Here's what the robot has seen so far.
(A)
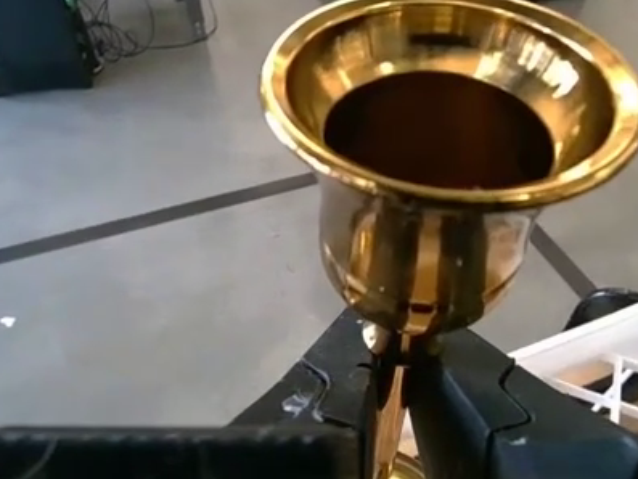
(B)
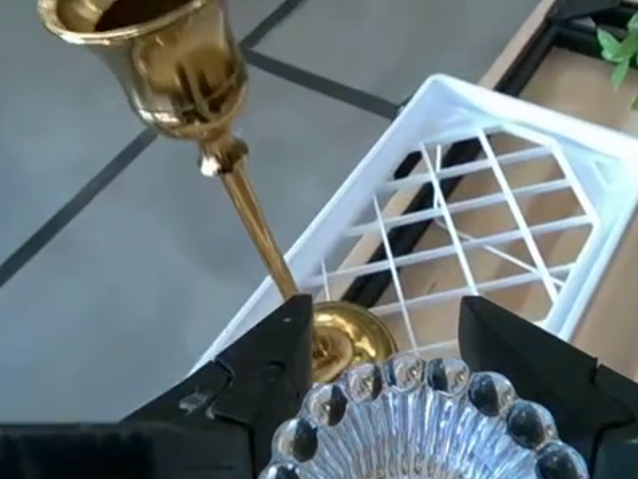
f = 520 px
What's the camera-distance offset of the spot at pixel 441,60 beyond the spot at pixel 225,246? about 0.25 metres
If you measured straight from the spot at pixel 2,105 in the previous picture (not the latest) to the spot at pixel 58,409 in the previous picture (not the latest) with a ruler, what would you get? about 1.63 metres
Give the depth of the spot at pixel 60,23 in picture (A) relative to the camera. about 2.30 metres
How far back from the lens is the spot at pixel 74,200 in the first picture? about 1.92 metres
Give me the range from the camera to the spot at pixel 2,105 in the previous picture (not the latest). about 2.37 metres
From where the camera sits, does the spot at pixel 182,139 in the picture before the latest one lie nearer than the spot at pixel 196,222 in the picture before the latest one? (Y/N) N
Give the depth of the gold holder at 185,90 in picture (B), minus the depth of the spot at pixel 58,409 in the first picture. -1.26 metres
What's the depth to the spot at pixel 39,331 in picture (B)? about 1.54 metres
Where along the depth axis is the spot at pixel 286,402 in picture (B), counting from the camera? about 0.07 metres
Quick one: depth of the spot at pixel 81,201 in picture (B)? about 1.79 metres
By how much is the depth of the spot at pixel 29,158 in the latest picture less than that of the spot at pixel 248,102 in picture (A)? 0.38 metres
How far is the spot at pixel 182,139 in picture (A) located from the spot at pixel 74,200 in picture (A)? about 0.49 metres
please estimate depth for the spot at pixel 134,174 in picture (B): about 1.81 metres
